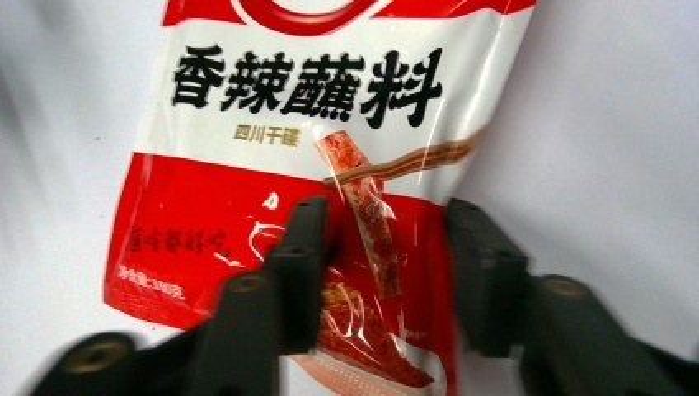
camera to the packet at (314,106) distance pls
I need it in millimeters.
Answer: Looks like 101 millimeters.
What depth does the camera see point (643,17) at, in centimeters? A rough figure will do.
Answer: About 10 centimeters.
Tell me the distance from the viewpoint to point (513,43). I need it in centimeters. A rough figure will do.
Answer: Point (513,43) sits about 9 centimeters away.
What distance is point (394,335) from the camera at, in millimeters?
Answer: The camera is 88 millimeters from point (394,335).
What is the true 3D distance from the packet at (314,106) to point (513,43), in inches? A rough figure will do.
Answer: About 2 inches apart.
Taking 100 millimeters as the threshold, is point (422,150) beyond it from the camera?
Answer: no
